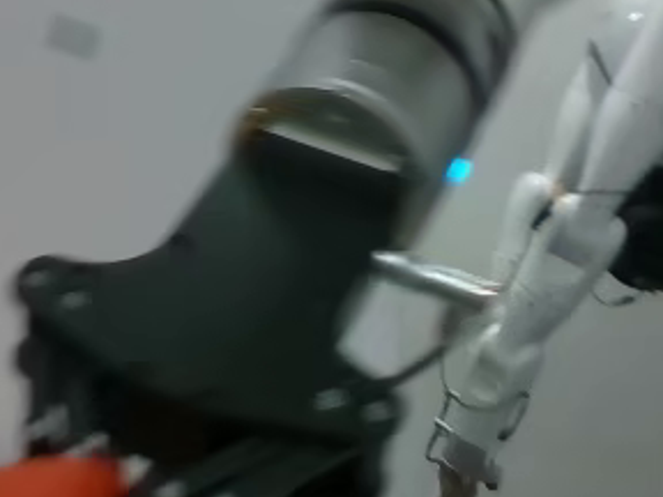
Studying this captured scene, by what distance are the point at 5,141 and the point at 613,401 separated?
192.8 cm

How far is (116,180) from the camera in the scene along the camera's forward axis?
81.9cm

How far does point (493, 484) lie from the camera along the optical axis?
6.770 feet

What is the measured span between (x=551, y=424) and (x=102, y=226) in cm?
187.3

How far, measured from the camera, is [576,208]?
6.191 ft

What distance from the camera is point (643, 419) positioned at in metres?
2.587

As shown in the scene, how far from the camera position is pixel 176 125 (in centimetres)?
81.5

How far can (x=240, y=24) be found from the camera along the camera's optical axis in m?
0.808

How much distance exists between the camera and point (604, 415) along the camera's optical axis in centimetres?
258.7

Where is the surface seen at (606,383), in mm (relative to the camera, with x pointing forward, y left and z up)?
(2578, -487, -241)

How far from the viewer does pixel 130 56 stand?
2.657 ft

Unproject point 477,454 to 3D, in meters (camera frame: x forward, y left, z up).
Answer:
(2.037, -0.207, -0.295)

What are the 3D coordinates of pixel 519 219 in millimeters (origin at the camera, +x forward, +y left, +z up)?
(2196, -286, 44)

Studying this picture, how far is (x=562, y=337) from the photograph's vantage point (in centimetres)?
256.4

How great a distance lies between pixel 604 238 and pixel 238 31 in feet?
3.821
